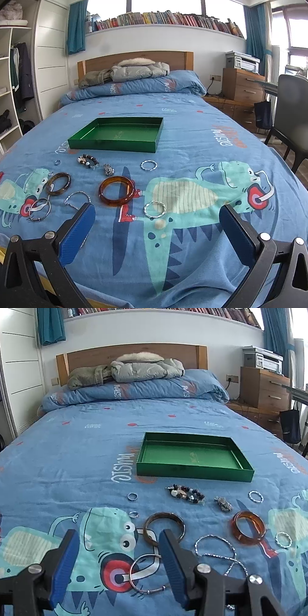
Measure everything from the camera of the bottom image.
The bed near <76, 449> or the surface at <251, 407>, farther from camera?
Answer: surface at <251, 407>
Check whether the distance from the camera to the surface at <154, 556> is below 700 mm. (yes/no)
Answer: Yes.
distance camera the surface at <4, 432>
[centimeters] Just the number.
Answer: 120.5
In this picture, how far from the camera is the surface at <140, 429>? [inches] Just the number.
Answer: 29.5
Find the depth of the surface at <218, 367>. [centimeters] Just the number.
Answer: 183.4
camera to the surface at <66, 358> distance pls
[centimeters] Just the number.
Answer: 157.8
